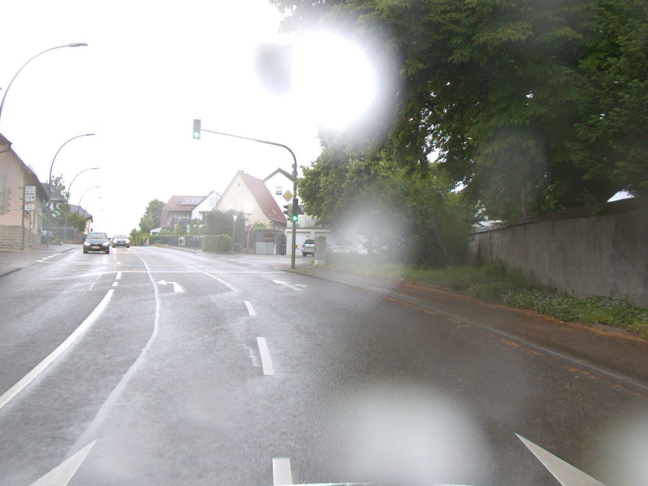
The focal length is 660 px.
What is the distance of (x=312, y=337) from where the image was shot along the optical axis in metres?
10.1

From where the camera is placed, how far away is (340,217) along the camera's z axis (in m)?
35.6

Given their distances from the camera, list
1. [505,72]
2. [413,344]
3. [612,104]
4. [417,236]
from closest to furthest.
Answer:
[413,344], [612,104], [505,72], [417,236]

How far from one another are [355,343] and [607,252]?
24.3 feet

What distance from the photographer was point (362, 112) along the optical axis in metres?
20.9

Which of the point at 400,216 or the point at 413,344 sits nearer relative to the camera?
the point at 413,344

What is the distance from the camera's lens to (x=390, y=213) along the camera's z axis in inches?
1032

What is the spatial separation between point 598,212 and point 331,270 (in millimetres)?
14607

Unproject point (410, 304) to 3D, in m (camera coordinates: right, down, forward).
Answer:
(1.98, 1.34, 15.00)

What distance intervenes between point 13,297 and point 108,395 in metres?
10.7

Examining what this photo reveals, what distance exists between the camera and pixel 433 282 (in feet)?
66.1

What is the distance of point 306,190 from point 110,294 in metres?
21.5

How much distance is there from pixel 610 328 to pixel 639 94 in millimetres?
3478

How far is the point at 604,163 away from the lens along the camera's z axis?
10861 mm

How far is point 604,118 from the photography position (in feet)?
33.3

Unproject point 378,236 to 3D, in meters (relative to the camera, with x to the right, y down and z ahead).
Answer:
(2.44, -0.28, 29.48)

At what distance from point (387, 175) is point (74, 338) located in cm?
2626

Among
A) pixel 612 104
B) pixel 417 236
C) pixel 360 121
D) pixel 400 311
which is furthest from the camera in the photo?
pixel 417 236

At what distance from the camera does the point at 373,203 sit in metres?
30.5

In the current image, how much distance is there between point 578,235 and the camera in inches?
625

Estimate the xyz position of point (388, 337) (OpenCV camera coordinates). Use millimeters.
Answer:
(995, 1383, 10153)

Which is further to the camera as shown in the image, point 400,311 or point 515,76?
point 400,311

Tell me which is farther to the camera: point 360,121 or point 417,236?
point 417,236
